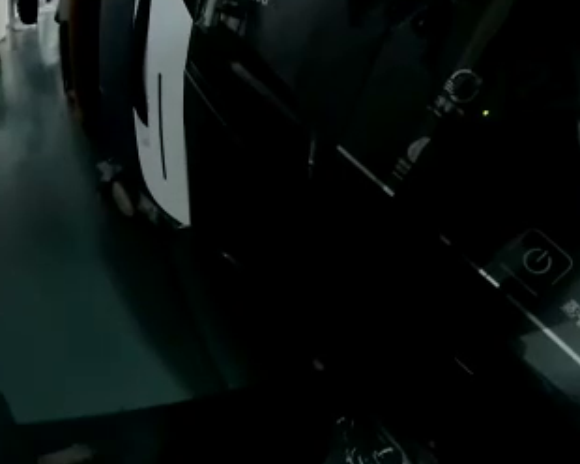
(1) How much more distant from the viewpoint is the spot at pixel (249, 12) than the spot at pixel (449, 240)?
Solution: 2.1 in.
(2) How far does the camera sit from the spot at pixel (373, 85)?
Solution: 3.8 in.
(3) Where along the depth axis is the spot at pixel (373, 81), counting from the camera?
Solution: 3.8 in.
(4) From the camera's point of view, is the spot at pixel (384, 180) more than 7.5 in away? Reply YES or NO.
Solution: NO.
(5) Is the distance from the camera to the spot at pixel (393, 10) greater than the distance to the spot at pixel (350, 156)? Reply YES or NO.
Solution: NO.
